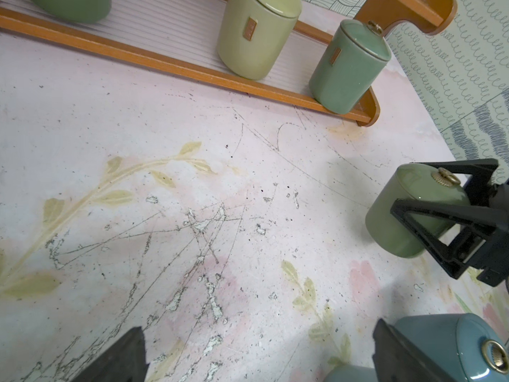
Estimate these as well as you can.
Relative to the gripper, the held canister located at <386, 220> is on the right.
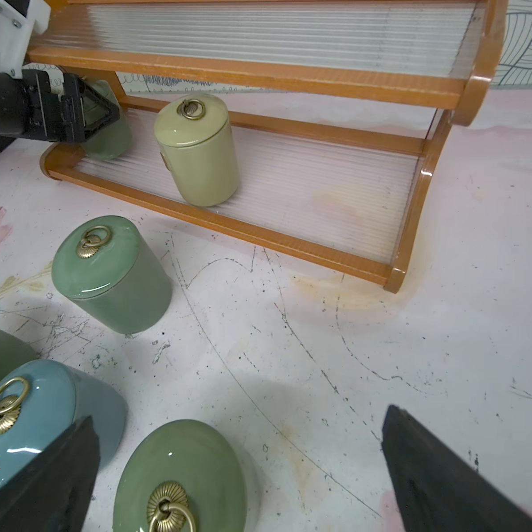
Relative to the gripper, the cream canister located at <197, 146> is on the left.
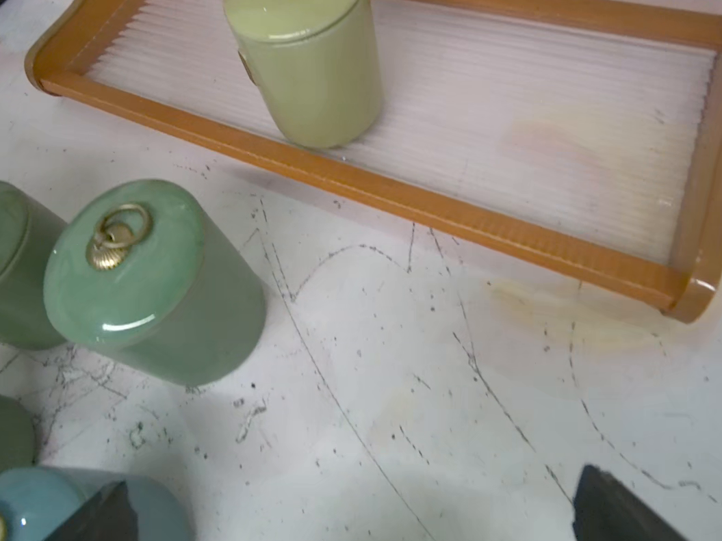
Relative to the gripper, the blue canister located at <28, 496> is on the left.
